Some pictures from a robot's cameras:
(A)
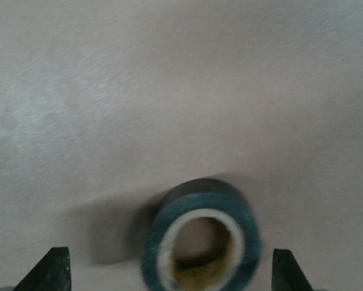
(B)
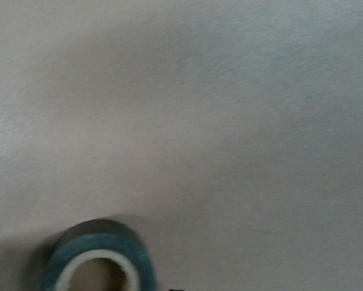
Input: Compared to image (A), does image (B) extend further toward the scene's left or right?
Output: right
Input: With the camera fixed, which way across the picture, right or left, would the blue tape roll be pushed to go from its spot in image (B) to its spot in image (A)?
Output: right
